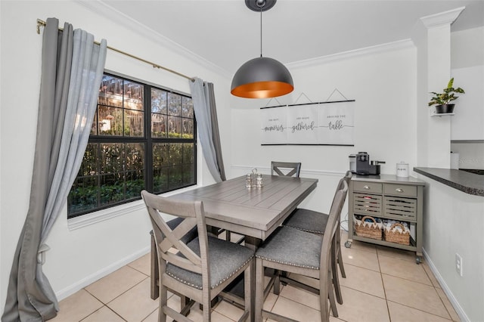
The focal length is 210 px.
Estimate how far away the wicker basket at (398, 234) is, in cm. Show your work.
Edges: (383, 233), (410, 233)
True span ≈ 30.4 cm
Apparent span = 410 - 383 = 27 px
Distance = focal length × true span / apparent span = 210 × 30.4 / 27 = 236.4 cm
